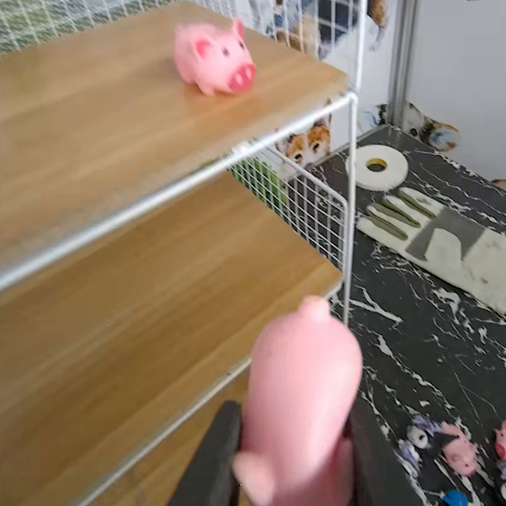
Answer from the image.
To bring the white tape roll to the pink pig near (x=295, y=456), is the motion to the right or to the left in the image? left
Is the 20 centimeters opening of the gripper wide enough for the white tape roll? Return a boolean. true
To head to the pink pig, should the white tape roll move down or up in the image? down
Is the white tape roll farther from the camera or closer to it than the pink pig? farther
